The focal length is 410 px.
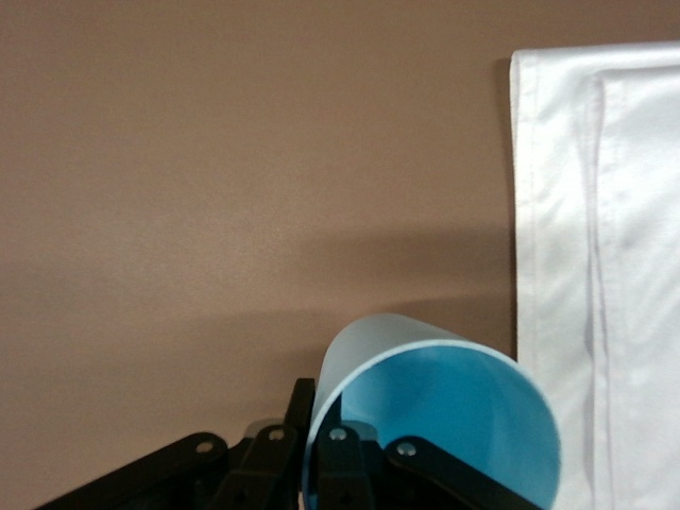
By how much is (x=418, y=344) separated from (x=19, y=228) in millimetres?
245

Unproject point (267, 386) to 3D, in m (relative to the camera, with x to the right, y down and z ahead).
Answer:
(-0.045, 0.075, 0.242)

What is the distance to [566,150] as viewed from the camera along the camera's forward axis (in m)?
0.237

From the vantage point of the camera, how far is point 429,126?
240 millimetres

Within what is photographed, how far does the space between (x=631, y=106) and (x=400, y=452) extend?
241mm

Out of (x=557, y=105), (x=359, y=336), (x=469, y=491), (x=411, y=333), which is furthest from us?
(x=557, y=105)

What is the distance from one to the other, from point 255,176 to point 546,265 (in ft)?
0.583

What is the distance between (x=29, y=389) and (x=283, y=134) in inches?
8.36

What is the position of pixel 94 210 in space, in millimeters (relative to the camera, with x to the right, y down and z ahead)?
(-146, -29, 240)

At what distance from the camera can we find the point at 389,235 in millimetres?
241

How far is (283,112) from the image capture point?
0.239 m

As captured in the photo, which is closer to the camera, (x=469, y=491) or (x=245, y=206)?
(x=469, y=491)

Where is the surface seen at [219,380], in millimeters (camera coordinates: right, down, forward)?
(-73, 71, 242)

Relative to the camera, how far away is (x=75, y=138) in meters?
0.239

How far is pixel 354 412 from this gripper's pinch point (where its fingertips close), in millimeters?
51

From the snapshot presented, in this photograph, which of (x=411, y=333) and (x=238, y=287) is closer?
(x=411, y=333)

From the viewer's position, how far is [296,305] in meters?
0.241

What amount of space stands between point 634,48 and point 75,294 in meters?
0.355

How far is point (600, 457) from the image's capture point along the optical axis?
240 millimetres

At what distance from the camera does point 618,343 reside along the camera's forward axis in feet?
0.783

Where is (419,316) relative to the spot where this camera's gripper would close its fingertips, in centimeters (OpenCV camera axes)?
(5.5, -2.9, 7.7)

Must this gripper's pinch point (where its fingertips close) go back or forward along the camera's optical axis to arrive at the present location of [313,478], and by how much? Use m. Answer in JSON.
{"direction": "back", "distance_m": 0.050}

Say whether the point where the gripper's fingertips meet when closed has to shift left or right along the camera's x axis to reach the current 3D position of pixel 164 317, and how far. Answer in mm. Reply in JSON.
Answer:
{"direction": "left", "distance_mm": 95}

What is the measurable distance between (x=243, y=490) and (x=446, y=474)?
0.048 metres

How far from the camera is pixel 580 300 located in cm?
23.9

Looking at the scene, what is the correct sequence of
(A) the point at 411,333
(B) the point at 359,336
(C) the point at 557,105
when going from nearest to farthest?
(A) the point at 411,333, (B) the point at 359,336, (C) the point at 557,105

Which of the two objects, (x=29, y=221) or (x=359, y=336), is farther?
(x=29, y=221)
